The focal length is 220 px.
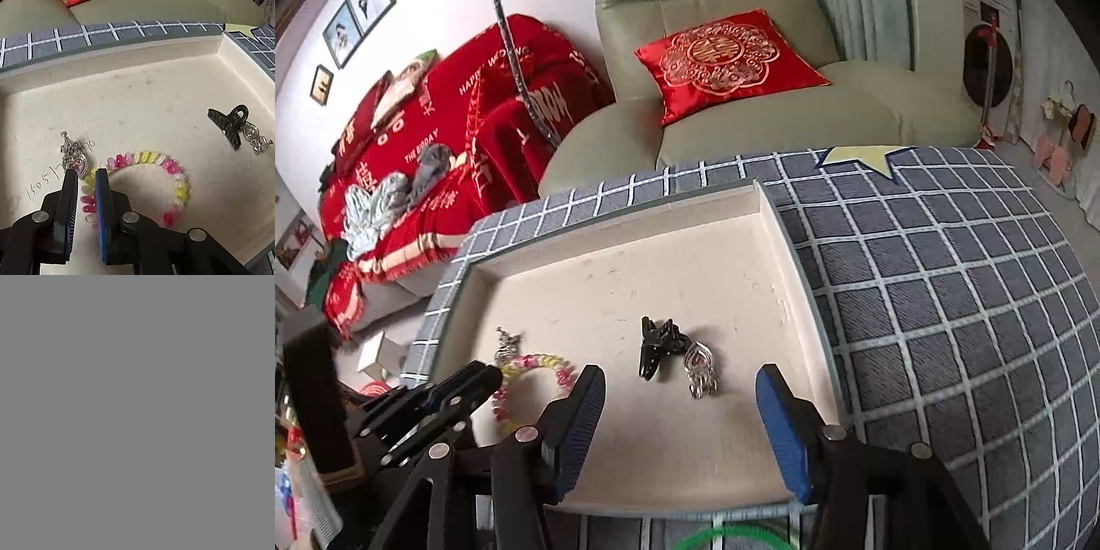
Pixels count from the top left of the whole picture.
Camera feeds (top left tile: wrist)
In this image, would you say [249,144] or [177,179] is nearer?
[177,179]

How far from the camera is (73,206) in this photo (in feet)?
0.298

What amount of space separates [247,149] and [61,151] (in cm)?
15.9

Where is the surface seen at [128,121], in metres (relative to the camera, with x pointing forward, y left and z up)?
(0.180, 0.008, 0.013)

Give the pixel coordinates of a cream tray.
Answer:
[155, 77]

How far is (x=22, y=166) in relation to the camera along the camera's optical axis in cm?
14.3

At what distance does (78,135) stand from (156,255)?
122 millimetres

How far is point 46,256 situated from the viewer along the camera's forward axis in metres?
0.064

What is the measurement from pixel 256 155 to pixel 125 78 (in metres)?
0.148

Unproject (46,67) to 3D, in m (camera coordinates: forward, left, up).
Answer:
(0.179, 0.083, 0.065)

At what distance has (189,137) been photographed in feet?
0.583

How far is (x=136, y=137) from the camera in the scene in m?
0.171

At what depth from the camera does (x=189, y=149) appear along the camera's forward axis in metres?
0.171

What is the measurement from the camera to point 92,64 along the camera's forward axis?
20.0cm

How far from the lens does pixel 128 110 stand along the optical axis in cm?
18.7

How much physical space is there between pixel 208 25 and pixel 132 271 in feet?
1.206

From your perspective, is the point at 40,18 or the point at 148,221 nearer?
the point at 148,221

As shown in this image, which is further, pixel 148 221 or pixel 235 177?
pixel 235 177

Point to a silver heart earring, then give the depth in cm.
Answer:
[73,157], 14.9 cm
